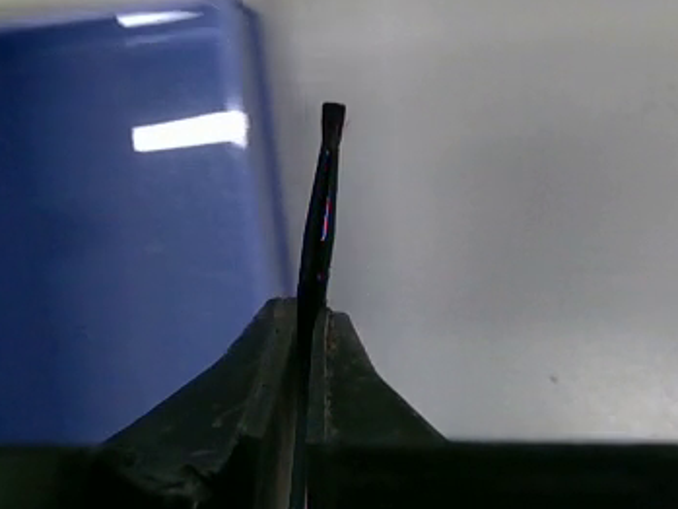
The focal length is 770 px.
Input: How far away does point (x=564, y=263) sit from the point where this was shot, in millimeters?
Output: I'd say 291 millimeters.
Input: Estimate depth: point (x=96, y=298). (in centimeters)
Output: Estimated at 29.8 centimeters.
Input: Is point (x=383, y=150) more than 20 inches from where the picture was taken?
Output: no
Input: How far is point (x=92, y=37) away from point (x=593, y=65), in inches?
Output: roughly 7.1 inches
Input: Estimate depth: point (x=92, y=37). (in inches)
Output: Somewhere near 10.8 inches.
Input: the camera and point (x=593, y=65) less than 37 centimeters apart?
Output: yes
